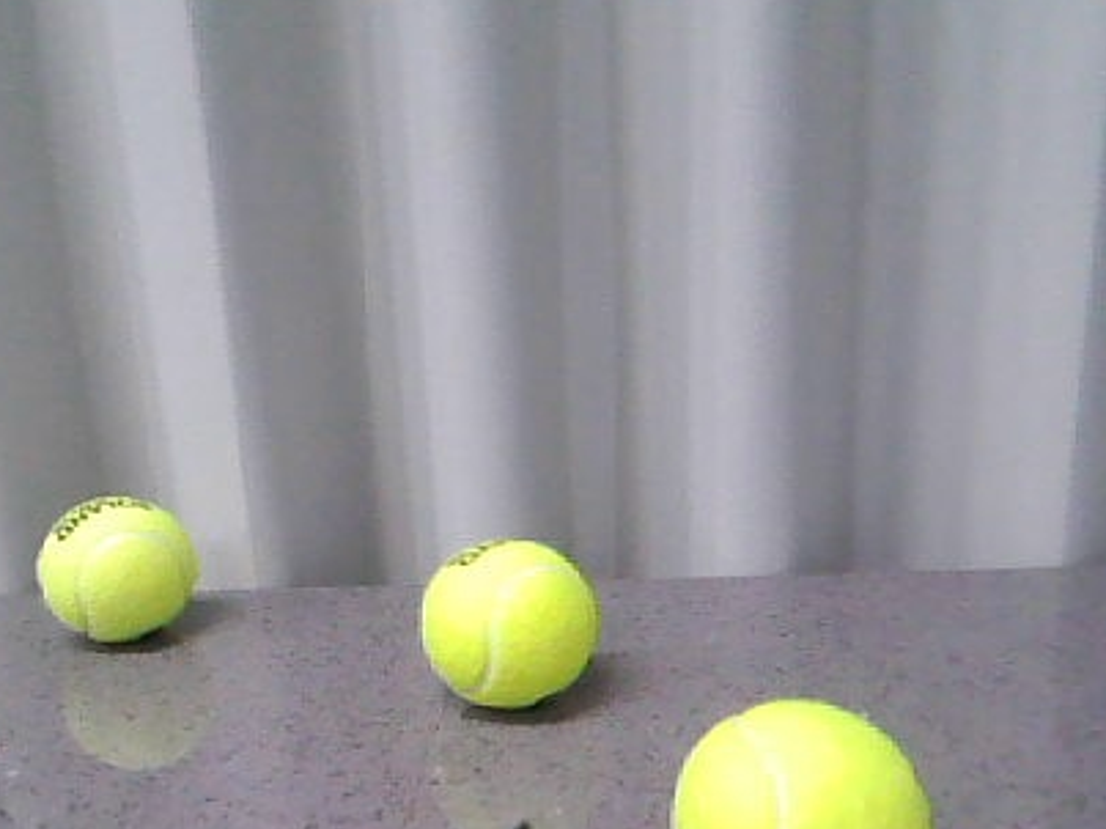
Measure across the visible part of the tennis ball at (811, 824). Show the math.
Real size ≈ 6.7 cm
Opposite edges: (673, 824), (931, 824)
Size in pixels = 931 − 673 = 258 px
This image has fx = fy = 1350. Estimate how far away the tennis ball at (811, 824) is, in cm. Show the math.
Distance = focal length × real size / size in pixels = 1350 × 6.7 / 258 = 35.1 cm
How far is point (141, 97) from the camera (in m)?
0.622
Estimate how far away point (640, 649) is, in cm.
57.7
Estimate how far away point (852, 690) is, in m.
0.525
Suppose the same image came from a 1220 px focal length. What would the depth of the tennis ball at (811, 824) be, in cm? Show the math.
Distance = focal length × real size / size in pixels = 1220 × 6.7 / 258 = 31.7 cm
